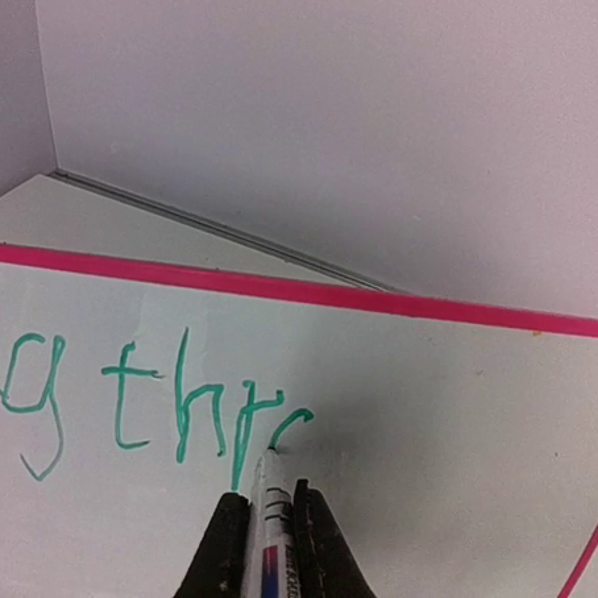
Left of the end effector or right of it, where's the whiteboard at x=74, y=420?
left
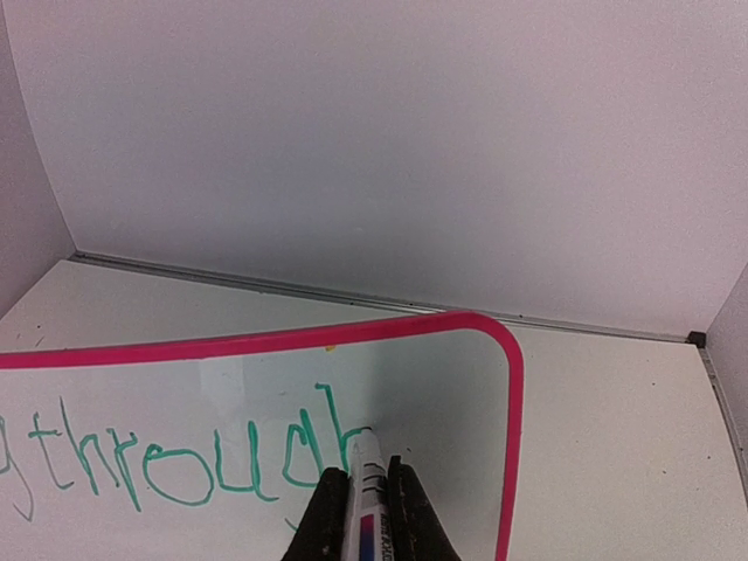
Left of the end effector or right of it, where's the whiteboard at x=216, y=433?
left
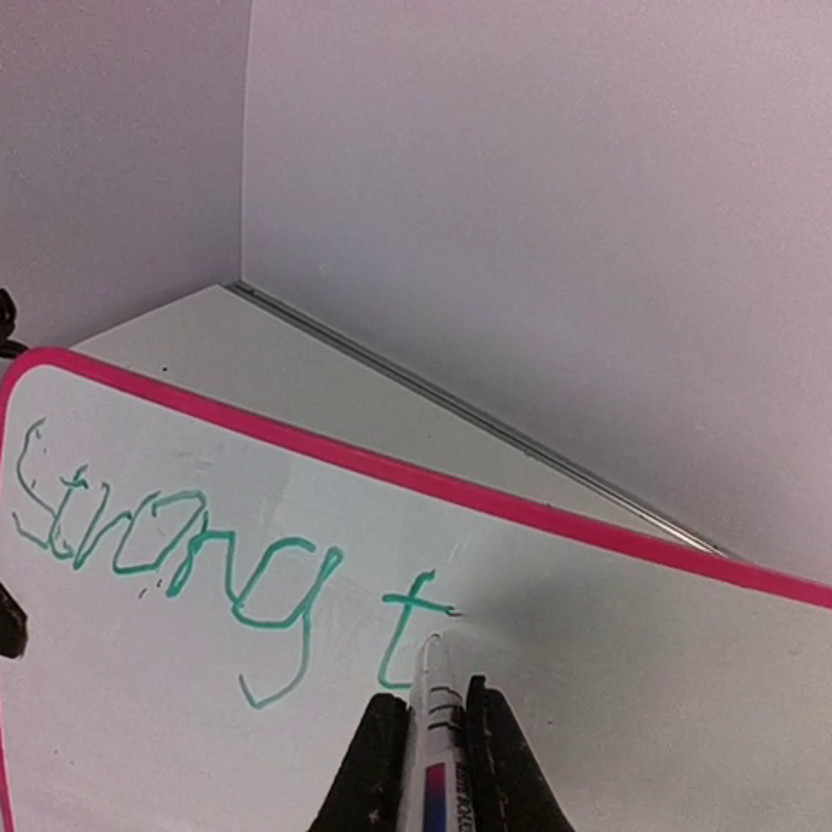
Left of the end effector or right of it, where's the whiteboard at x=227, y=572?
left
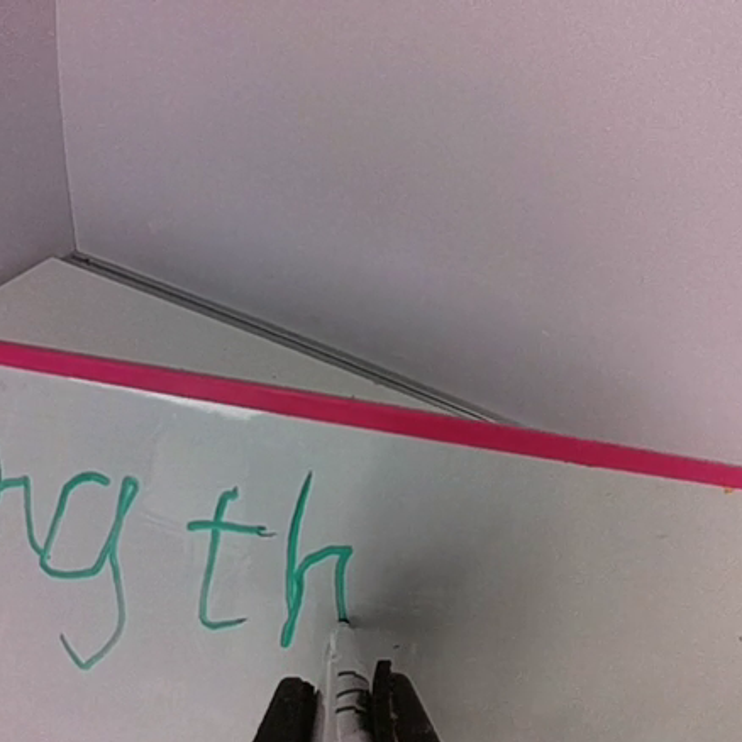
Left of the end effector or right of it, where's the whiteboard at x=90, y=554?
left
